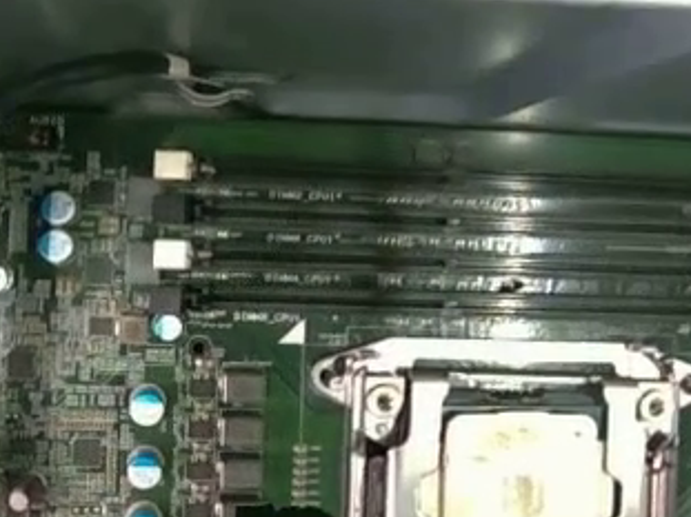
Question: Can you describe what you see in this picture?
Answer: A computer motherboard inside a case, with a row of long dark memory slots above a processor held in a shiny metal socket frame, and small electronic parts to the left.

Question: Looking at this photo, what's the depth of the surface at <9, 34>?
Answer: 13.4 centimetres

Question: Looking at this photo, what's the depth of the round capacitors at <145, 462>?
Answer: 20.5 centimetres

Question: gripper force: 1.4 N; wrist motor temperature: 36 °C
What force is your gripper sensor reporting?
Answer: 1.4 N

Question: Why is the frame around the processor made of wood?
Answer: It isn't; it's shiny metal.

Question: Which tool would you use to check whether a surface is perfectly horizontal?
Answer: A spirit level

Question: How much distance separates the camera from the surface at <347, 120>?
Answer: 21.5 centimetres

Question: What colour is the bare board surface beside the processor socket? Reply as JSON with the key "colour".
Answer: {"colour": "green"}

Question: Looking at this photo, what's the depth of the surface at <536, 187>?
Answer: 23.0 centimetres

